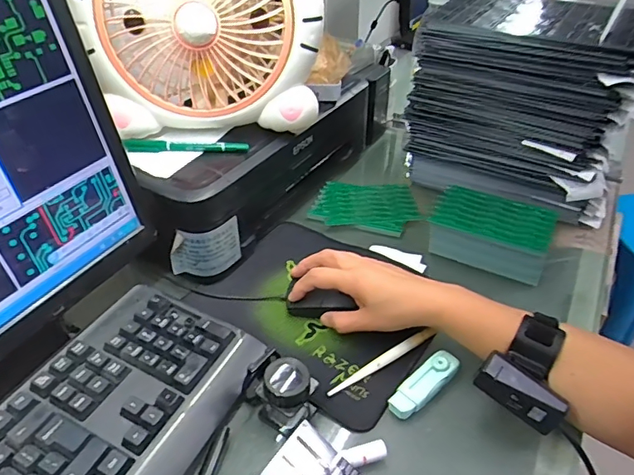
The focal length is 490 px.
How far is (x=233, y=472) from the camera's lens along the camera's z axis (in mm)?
393

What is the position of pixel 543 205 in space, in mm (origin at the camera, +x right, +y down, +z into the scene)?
(291, -41, 632)

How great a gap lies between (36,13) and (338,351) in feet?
1.269

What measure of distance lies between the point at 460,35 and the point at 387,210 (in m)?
0.230

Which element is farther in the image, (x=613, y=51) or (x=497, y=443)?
(x=613, y=51)

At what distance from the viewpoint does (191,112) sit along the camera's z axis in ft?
1.818

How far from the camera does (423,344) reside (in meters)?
0.487

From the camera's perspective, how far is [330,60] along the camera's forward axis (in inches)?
27.12

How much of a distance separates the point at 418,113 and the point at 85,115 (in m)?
0.417

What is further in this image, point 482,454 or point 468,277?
point 468,277

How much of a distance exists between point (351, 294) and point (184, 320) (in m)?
0.165

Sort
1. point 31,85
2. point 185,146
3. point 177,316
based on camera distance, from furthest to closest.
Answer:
point 185,146 > point 177,316 > point 31,85

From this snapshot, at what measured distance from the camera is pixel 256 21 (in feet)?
1.690

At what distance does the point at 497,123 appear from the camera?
60.8 cm

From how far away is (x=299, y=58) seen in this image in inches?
21.07

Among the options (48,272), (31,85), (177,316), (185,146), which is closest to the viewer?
(31,85)

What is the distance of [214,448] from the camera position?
39.8cm

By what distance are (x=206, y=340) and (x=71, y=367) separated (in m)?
0.115

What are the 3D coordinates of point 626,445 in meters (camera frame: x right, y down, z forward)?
(0.247, 0.166, 0.391)

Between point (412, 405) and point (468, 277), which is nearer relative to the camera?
point (412, 405)

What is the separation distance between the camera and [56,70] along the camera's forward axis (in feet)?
1.320

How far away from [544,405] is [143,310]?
1.194 feet

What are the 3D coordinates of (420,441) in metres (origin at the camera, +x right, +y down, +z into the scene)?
(0.088, 0.174, 0.419)
